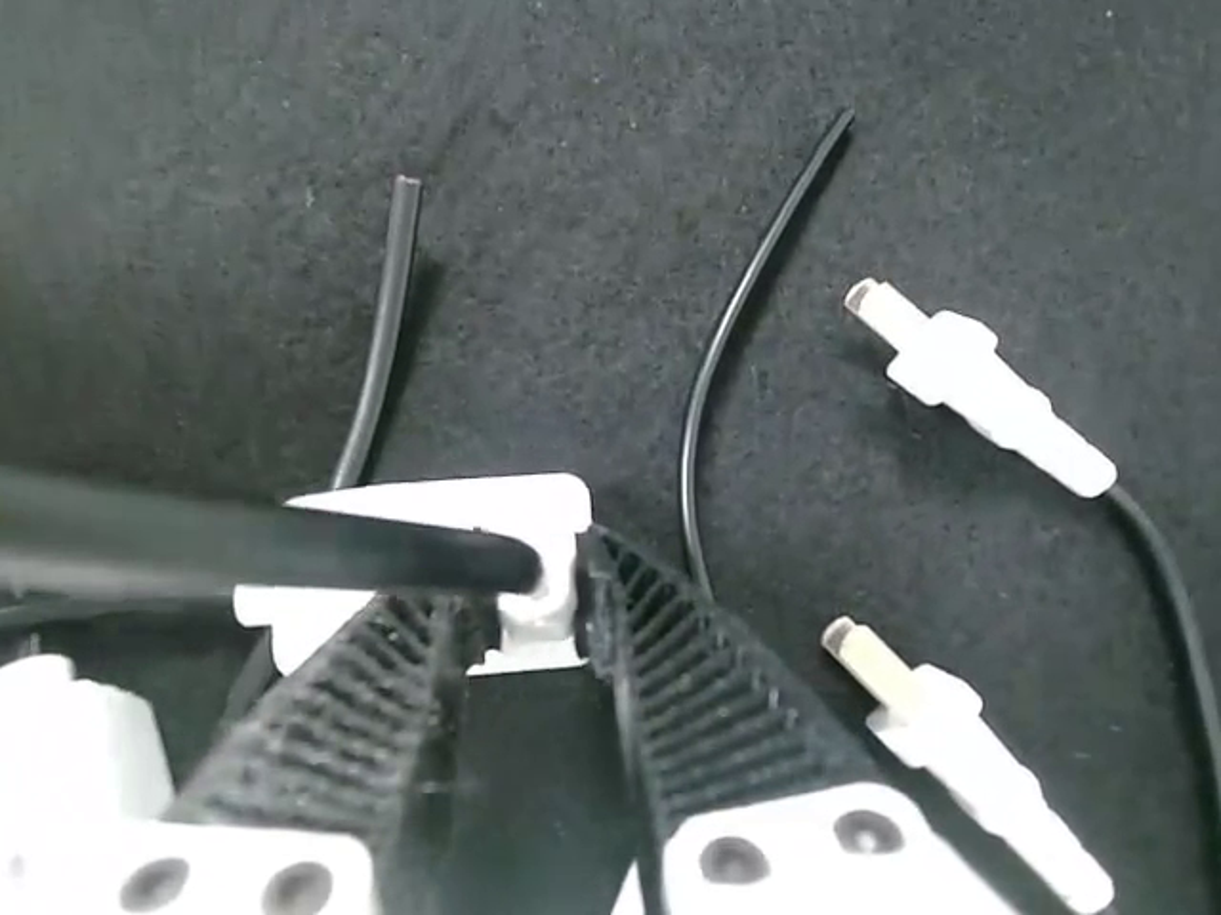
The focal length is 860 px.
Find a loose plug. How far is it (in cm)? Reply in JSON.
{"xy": [973, 382], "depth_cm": 13.6}
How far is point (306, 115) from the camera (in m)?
0.164
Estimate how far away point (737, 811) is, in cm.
7.9
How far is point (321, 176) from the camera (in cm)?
16.1
